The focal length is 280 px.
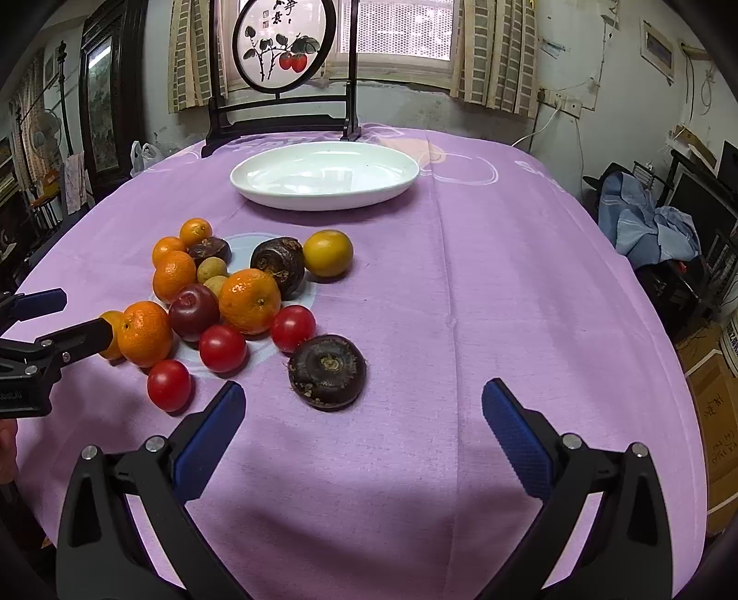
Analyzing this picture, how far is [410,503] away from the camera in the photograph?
11.0 cm

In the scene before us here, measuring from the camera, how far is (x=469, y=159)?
0.442 m

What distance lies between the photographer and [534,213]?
32.1cm

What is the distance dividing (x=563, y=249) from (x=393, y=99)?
101.0 cm

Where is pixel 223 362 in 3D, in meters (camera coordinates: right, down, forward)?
(-0.083, 0.035, 0.149)

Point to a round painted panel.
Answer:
(279,44)

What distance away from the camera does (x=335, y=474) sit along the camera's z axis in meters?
0.121

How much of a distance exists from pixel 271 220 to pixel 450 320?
21.3 centimetres

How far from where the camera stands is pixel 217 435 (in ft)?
0.255

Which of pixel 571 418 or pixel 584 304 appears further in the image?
pixel 584 304

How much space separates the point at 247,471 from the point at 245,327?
0.088 meters

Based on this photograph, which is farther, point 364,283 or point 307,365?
point 364,283

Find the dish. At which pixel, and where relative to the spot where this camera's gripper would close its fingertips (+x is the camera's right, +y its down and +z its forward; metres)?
(322, 175), offset (-0.063, -0.219, 0.249)

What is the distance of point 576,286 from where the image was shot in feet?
0.737

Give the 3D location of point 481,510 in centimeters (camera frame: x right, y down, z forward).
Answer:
(5.8, 10.3, 10.4)

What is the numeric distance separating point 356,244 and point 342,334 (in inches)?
4.18

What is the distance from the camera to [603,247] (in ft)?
0.941

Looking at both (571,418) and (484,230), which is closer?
(571,418)

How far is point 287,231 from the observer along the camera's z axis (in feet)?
0.901
